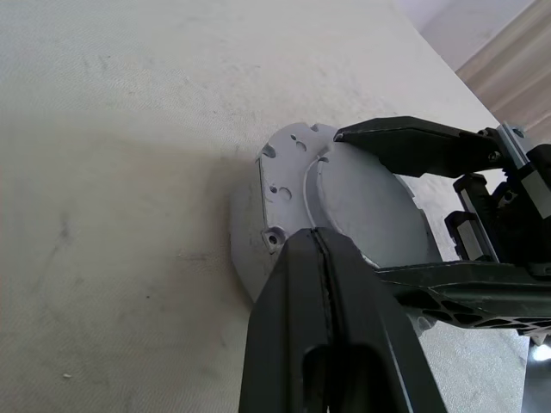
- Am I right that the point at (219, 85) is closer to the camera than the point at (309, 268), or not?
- no
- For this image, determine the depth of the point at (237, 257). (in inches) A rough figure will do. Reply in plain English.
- 5 in.
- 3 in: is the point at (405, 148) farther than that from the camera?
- yes
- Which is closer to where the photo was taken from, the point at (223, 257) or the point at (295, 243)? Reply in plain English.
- The point at (295, 243) is nearer the lens.
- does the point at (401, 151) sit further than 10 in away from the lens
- no
